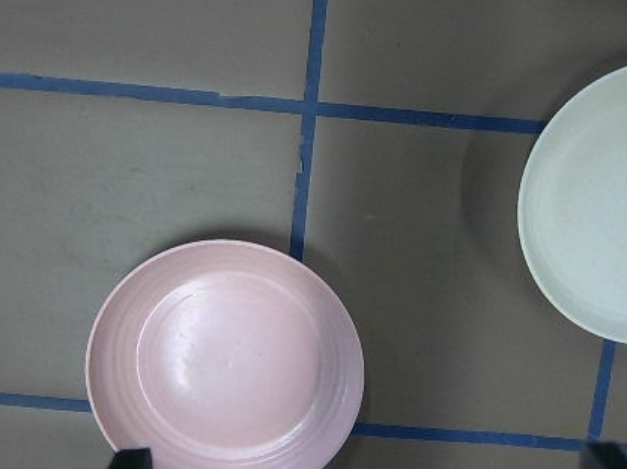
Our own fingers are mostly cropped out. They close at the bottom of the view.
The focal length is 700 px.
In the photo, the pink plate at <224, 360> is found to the left of the gripper.
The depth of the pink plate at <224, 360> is 52 centimetres.
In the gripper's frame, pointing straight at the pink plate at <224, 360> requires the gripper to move down.
